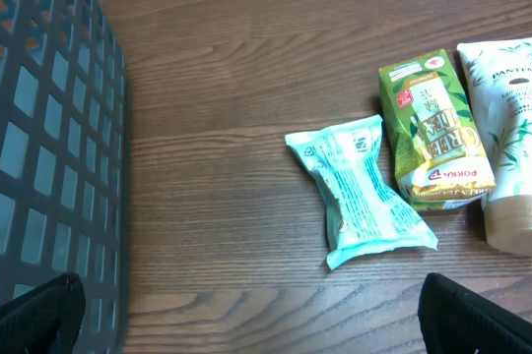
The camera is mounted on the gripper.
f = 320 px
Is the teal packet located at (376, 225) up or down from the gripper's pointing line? down
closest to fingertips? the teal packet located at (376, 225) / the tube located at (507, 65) the teal packet
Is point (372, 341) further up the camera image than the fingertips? no
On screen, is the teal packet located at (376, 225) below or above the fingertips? above
